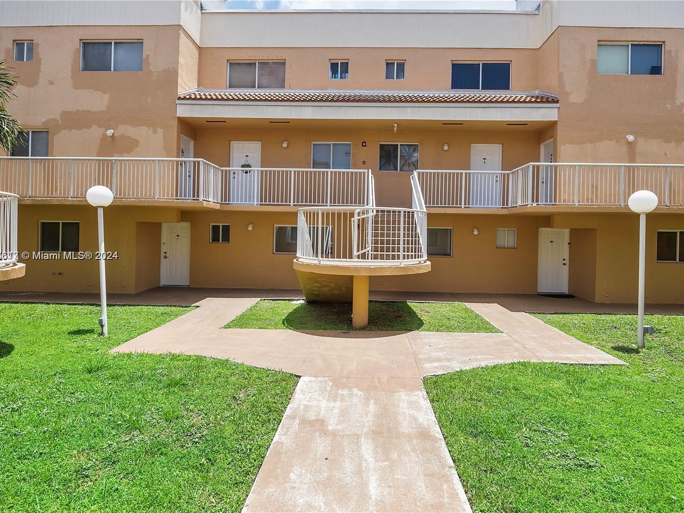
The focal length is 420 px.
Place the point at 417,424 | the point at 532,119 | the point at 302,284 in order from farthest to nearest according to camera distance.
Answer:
the point at 532,119 → the point at 302,284 → the point at 417,424

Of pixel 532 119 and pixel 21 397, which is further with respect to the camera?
pixel 532 119

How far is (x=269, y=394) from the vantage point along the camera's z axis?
5.02 meters

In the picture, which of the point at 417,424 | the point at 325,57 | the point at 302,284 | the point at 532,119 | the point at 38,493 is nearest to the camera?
the point at 38,493

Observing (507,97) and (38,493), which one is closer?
(38,493)

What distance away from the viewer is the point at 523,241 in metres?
13.7

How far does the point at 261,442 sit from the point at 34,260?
13.1 meters

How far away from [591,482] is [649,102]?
13.4 metres

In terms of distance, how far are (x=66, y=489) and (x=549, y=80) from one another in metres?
15.3

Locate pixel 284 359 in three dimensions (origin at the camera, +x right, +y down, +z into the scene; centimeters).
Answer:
(-86, 156, 641)

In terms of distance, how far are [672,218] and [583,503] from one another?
1281 centimetres

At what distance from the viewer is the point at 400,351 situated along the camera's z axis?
274 inches

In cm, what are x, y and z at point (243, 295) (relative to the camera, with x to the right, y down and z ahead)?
(-295, 118, 1270)

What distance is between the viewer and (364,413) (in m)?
4.60

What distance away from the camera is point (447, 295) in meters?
13.1

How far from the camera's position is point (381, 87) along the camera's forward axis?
14.8m

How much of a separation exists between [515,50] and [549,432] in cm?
1402

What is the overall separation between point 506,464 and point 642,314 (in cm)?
531

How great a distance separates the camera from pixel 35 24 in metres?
13.6

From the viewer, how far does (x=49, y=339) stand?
7240 mm

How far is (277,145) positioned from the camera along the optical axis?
46.6 ft

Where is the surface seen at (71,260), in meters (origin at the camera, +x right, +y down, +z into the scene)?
(-8.48, 0.13, 13.40)

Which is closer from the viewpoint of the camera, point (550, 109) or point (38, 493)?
point (38, 493)
